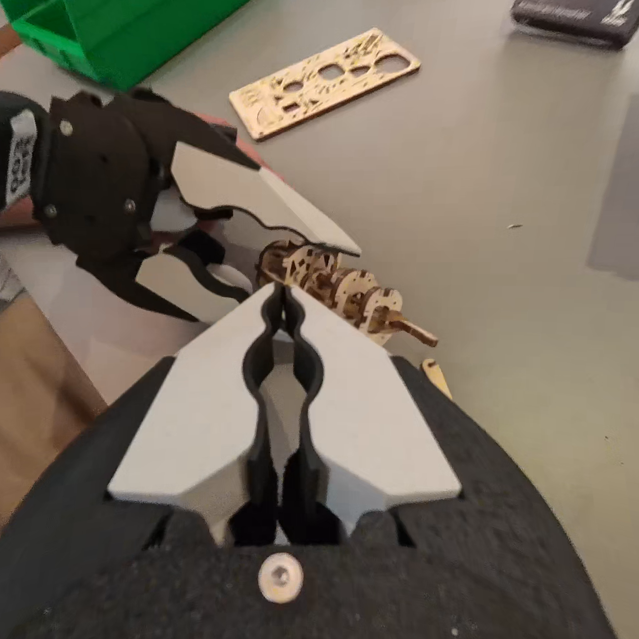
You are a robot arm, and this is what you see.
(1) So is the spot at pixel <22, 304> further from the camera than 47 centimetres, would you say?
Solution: no
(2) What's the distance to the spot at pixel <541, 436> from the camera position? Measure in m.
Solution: ~0.191 metres
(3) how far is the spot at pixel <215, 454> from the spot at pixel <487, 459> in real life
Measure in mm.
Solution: ~52 millimetres
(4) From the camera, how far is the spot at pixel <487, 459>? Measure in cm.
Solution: ~7.2 centimetres
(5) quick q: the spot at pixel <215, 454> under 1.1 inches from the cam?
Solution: no
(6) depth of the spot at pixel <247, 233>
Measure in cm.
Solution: ~28.5 centimetres
